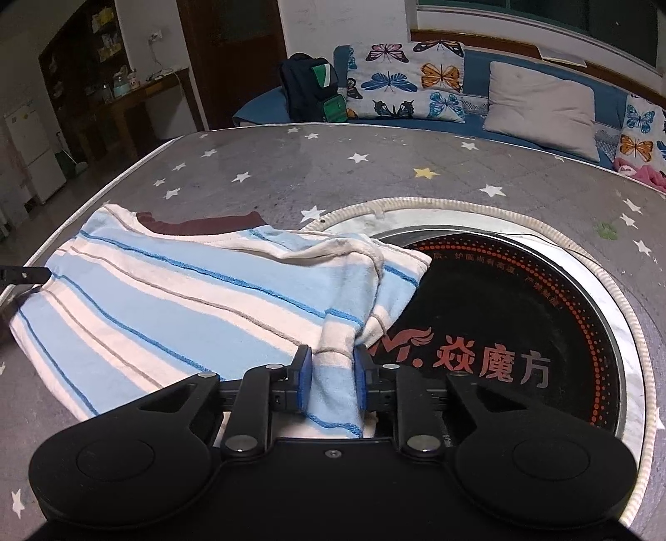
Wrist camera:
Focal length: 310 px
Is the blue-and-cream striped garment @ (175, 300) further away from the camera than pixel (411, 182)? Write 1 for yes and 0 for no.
0
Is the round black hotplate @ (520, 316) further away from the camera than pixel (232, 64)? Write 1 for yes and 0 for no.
0
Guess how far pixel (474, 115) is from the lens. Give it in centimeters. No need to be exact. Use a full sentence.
The camera is separated from pixel (474, 115) by 134 centimeters.
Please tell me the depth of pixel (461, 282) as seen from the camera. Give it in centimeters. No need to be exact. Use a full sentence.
Relative to the camera, pixel (461, 282) sits at a depth of 21 centimeters.
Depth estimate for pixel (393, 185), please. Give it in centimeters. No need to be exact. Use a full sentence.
In camera coordinates, pixel (393, 185) has a depth of 30 centimeters.
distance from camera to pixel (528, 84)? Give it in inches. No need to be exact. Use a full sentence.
Along the camera's viewing axis, pixel (528, 84) is 43 inches out.
